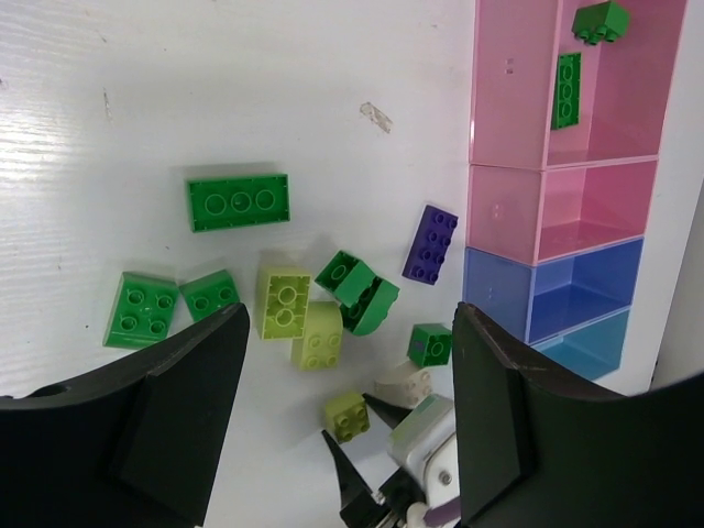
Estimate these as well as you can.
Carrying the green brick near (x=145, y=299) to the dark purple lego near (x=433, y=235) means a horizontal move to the right in the frame.
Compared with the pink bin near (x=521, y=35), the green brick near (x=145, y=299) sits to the left in the photo.
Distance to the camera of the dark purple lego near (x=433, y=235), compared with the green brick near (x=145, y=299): farther.
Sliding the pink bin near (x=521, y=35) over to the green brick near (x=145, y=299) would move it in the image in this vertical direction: down.
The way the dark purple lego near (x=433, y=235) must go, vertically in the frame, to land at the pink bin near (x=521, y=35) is up.
